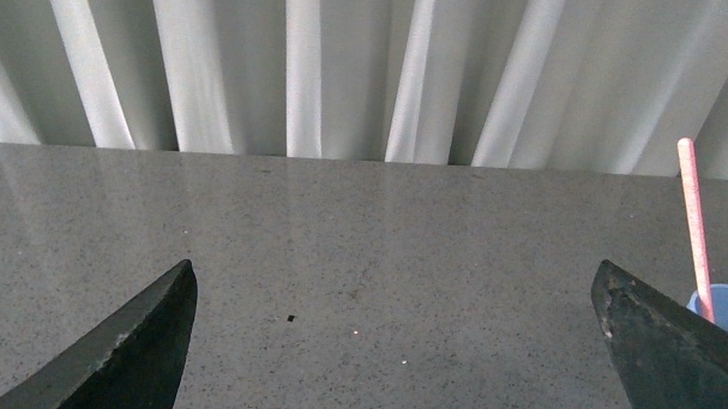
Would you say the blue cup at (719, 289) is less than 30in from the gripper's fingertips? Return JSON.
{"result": true}
